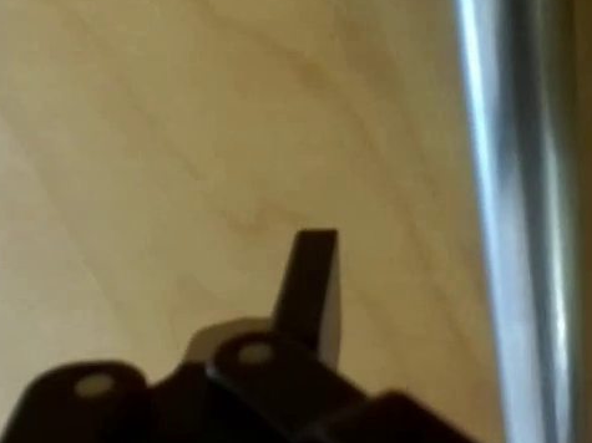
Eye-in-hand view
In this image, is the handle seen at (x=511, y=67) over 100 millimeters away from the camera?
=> yes
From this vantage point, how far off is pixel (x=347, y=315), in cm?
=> approximately 21.1 centimeters
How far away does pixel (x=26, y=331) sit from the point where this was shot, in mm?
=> approximately 229 millimeters
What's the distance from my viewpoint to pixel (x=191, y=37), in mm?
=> approximately 181 millimeters
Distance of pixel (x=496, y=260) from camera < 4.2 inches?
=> no
